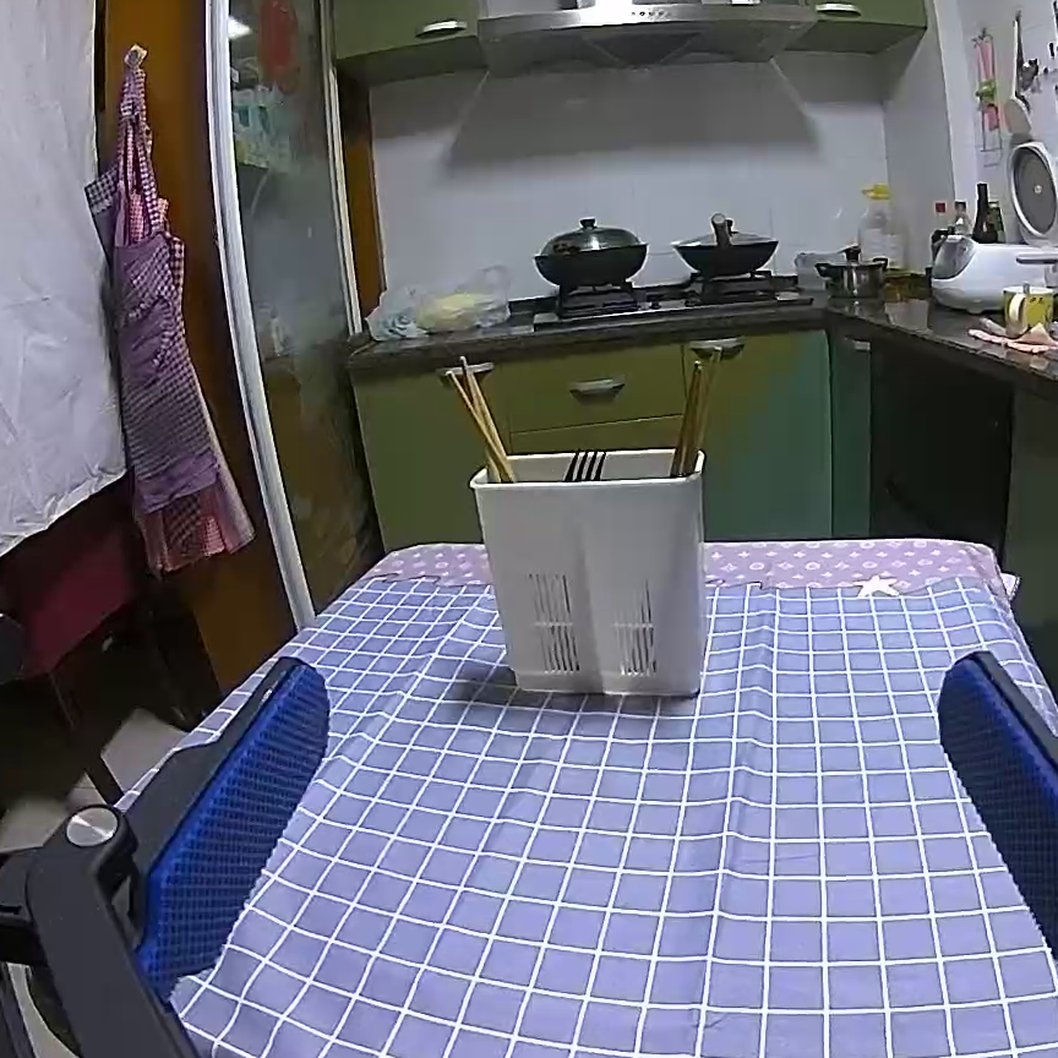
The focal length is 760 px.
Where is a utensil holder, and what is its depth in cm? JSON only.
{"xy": [600, 566], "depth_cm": 47.4}
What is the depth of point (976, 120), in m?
1.893
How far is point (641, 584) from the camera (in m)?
0.474
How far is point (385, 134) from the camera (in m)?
2.216
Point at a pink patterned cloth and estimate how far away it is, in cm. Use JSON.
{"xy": [906, 560], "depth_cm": 65.9}
